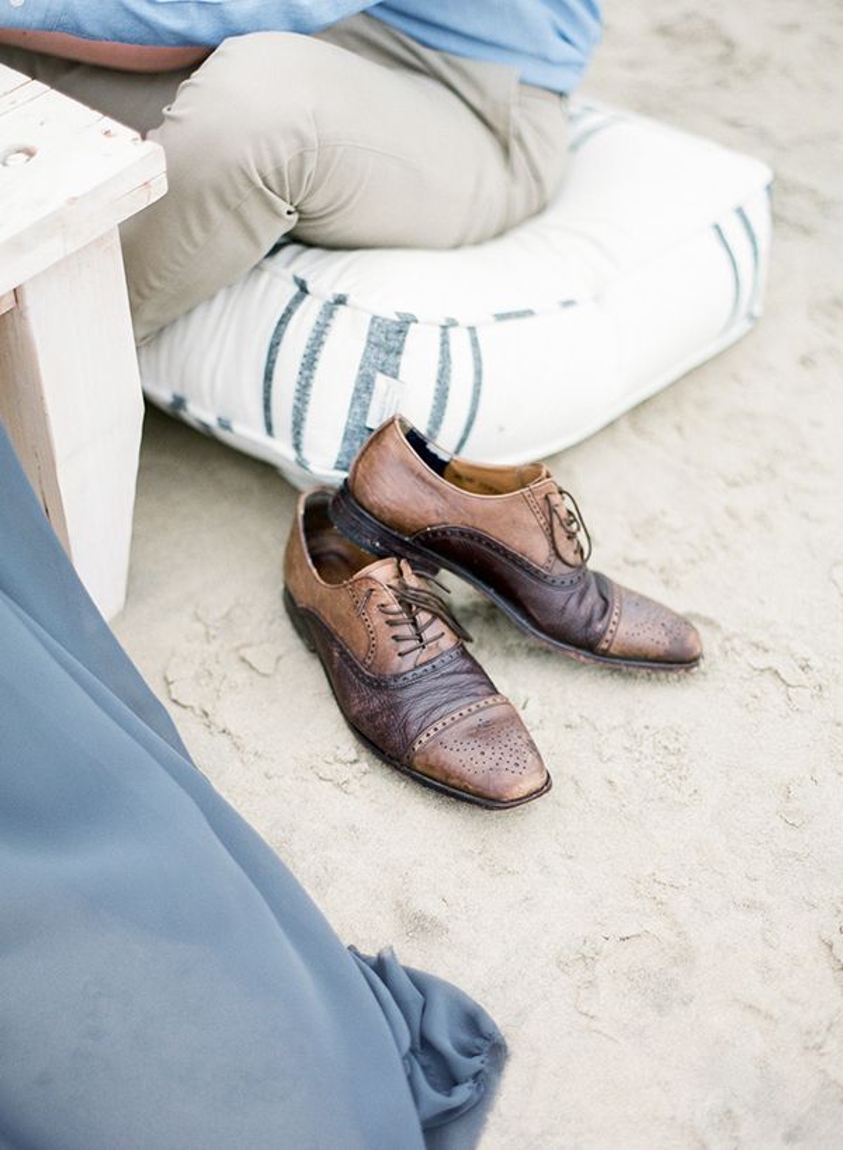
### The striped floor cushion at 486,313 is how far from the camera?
1.45 m.

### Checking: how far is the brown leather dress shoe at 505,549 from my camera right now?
The brown leather dress shoe at 505,549 sits about 1.37 m away.

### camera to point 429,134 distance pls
About 1.42 m.

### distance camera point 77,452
Depth: 1.31 m.

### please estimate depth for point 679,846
I'd estimate 1.31 m.

